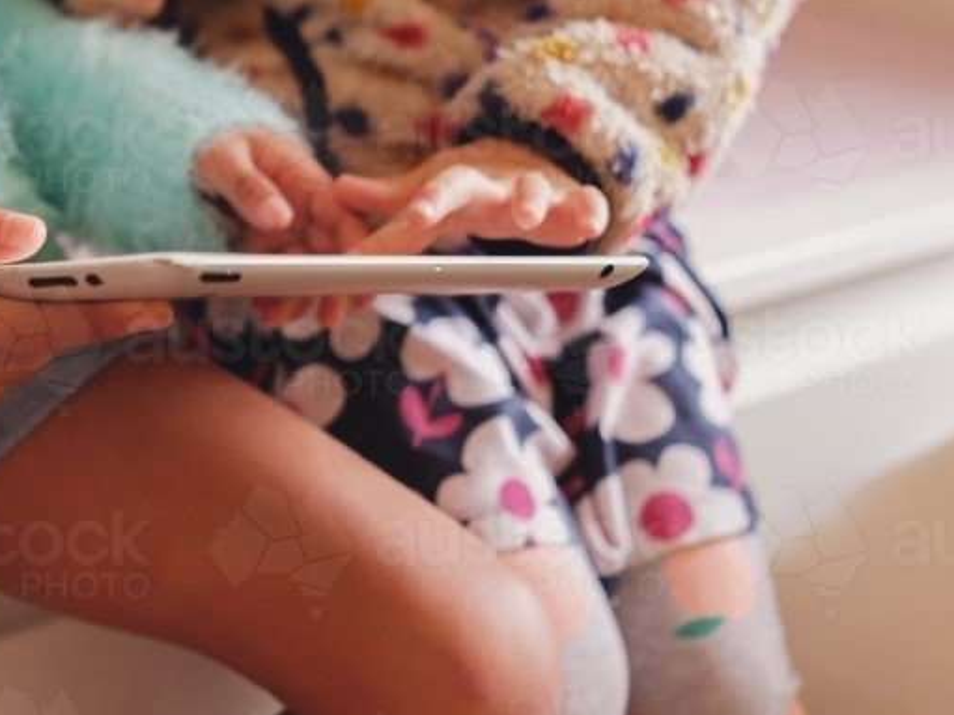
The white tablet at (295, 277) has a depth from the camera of 0.725 m.
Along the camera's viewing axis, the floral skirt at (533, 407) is 0.948 m out.
